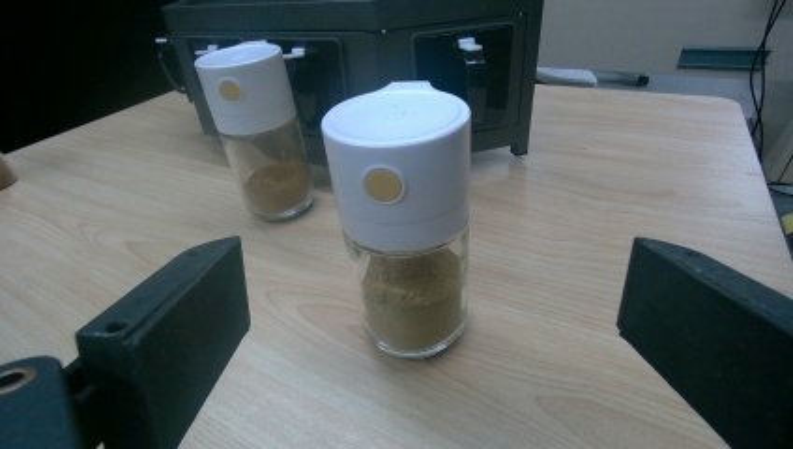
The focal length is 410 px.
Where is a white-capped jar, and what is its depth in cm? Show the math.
Pixel: (406, 219)
Opposite edges: (341, 219), (468, 219)
Size in the image = 468 - 341 = 127 px
True size ≈ 5.6 cm
Distance from the camera = focal length * true size / size in the image = 410 * 5.6 / 127 = 18.1 cm
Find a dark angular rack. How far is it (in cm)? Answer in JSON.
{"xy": [374, 45], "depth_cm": 30.4}
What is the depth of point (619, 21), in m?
1.439
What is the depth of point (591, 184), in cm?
36.2
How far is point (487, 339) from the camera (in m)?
0.236
